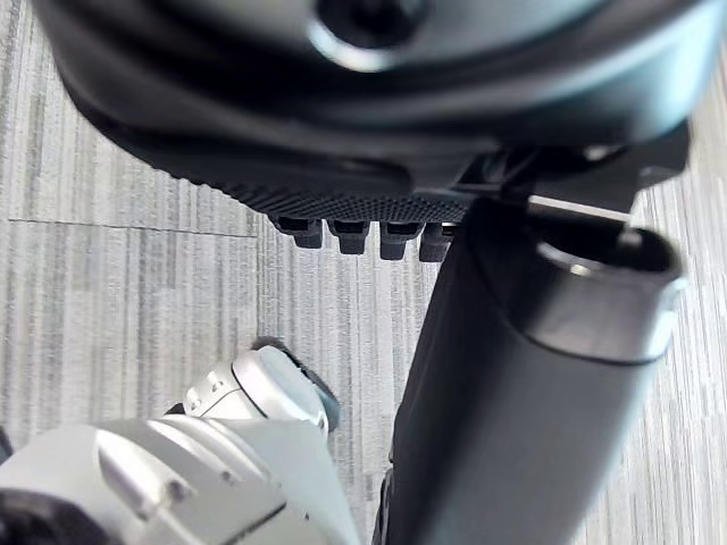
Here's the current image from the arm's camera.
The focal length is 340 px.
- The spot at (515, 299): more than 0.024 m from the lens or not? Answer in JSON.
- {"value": true}
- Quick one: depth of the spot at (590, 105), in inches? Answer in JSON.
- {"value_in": 1.6}
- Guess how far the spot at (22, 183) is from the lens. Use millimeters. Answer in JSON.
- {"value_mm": 456}
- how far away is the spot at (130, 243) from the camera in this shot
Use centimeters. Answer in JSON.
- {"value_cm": 50.3}
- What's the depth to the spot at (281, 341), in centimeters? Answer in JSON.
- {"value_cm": 57.9}
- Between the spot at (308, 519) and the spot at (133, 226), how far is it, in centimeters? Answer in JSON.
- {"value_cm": 51.5}
